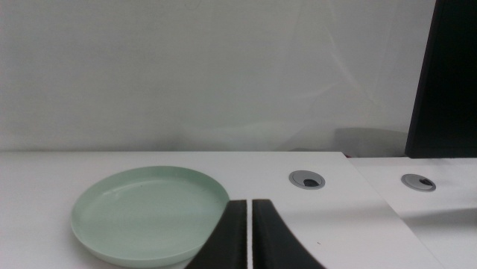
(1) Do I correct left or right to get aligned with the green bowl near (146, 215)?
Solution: Left
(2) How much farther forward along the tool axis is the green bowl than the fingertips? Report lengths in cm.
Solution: 25.9 cm
